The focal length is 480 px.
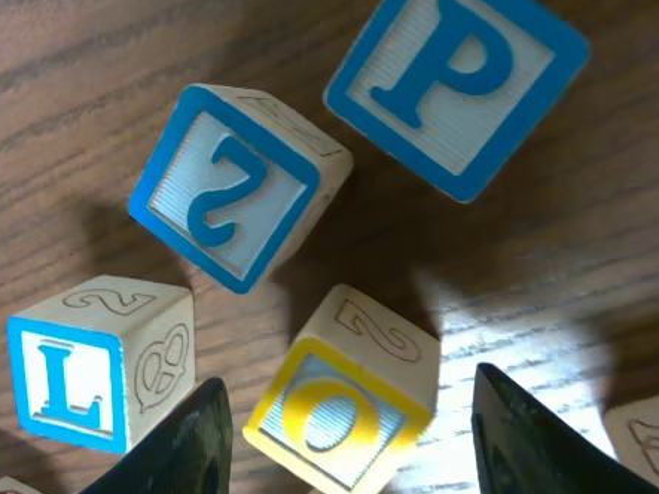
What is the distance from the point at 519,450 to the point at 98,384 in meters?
0.086

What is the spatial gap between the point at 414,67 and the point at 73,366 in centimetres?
9.4

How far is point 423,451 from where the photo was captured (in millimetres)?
124

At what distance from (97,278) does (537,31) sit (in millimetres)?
121

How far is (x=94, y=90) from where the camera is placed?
123 mm

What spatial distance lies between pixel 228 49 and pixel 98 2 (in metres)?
0.036

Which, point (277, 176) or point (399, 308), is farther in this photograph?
point (399, 308)

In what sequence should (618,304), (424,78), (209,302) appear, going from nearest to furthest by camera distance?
(424,78)
(618,304)
(209,302)

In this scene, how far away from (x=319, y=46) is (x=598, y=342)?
0.091 m

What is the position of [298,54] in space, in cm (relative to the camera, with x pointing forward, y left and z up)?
(10.8, 0.7, 4.3)

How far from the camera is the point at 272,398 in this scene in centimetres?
9.6

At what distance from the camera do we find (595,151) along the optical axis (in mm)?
97

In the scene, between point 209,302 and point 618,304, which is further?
point 209,302

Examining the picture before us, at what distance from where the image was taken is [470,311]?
0.112 m

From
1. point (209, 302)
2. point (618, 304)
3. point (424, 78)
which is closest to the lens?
point (424, 78)

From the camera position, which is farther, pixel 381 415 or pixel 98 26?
pixel 98 26

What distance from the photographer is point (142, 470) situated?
6.4 cm

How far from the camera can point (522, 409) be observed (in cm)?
7.5

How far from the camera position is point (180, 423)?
0.252ft

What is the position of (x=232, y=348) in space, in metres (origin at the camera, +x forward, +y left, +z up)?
(0.132, 0.026, -0.028)

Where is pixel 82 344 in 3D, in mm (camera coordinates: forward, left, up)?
(105, 53, -21)

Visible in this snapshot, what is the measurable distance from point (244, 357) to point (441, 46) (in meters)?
0.093

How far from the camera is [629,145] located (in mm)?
95
